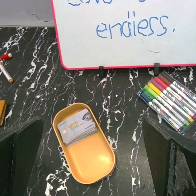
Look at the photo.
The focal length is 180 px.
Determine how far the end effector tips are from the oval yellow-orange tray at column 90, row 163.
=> 29.8 centimetres
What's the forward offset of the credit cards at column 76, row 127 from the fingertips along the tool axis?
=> 14.7 centimetres
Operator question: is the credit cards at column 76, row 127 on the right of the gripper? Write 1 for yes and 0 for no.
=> 0
